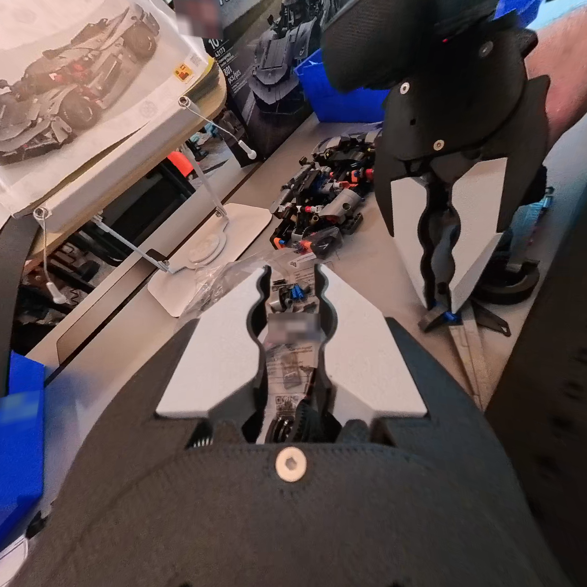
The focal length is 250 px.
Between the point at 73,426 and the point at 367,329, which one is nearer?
the point at 367,329

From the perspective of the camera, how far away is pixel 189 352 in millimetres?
79

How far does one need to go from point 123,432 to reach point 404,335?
8.5 cm

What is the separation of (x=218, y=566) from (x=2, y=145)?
39.3cm

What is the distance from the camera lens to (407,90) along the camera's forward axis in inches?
6.02

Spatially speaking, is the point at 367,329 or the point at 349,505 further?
the point at 367,329

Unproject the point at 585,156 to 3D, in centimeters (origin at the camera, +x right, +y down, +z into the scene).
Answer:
(26.7, -12.5, 22.5)

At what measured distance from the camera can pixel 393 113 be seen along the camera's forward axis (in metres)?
0.162

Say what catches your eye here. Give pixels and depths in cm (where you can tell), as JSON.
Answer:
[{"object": "part-built car model", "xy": [320, 203]}, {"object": "white stand", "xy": [203, 254], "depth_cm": 40.5}, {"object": "dark product box", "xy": [270, 79], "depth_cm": 49.8}, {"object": "blue bin", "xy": [330, 95]}, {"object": "instruction booklet", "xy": [79, 82], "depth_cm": 26.4}, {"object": "desk", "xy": [374, 263], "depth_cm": 26.0}]

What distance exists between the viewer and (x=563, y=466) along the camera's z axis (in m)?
0.117

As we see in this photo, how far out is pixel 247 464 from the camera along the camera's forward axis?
49 millimetres

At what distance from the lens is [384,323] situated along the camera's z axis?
0.090 meters

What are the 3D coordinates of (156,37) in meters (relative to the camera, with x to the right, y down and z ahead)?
(-0.156, -0.290, 0.280)

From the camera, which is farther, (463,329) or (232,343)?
(463,329)

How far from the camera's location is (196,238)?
1.528ft

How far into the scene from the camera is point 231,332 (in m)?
0.087

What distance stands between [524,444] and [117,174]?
0.403 metres
